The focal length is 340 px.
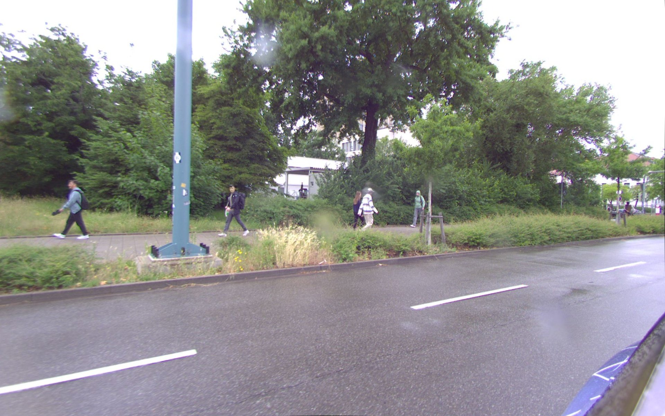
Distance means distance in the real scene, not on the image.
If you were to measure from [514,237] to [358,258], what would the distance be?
21.8ft

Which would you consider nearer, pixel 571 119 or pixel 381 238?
pixel 381 238

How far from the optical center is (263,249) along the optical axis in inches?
303

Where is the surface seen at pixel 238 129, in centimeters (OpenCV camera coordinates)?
(-602, -482, 2309)

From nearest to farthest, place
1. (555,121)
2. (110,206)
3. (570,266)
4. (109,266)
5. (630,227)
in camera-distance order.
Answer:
1. (109,266)
2. (570,266)
3. (110,206)
4. (630,227)
5. (555,121)

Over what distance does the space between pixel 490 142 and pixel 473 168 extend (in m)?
2.70

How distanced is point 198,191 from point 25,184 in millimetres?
10651

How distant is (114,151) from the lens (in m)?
14.9

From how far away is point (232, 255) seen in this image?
7399 millimetres

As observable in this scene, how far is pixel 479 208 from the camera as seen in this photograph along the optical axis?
69.4 ft

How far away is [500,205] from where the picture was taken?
22.5m

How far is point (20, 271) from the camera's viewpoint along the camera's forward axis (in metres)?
5.49

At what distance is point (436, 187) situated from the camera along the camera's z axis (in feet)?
60.7

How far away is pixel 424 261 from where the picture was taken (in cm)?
909

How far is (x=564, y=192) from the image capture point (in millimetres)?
27097

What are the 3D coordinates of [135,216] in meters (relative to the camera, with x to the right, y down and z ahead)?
(-7.31, 0.45, 13.04)

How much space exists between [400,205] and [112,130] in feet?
46.5

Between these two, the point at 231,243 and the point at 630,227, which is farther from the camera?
the point at 630,227

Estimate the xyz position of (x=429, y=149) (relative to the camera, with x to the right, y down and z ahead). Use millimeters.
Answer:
(2941, -1509, 9955)

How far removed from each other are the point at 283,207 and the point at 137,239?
5.72m

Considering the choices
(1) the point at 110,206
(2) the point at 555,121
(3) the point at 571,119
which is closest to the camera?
(1) the point at 110,206

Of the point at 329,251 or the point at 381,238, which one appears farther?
the point at 381,238

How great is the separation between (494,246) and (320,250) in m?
6.78
